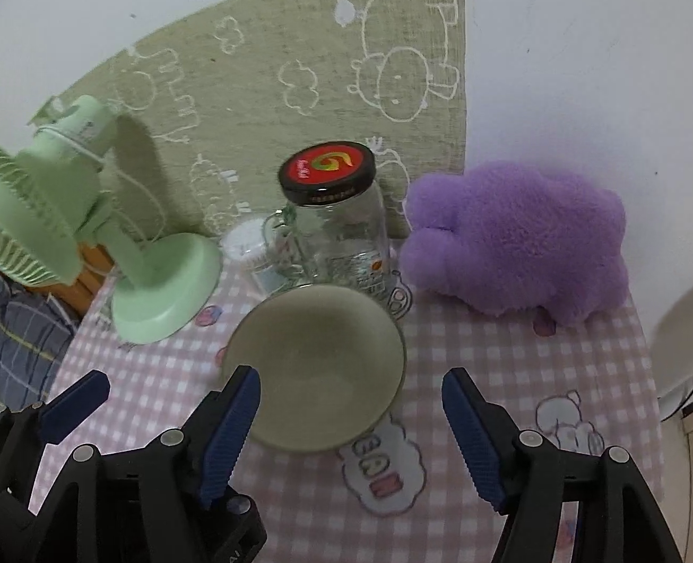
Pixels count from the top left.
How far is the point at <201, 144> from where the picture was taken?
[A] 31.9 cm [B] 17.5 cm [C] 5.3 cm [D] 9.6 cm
[A]

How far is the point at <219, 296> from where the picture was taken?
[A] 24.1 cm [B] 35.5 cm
[B]

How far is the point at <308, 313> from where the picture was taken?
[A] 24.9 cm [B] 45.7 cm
[A]

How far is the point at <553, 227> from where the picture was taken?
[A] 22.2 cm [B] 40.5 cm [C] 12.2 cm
[A]

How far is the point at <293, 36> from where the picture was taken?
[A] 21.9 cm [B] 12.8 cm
[A]

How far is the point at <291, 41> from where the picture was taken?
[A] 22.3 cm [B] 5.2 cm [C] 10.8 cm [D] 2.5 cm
[A]

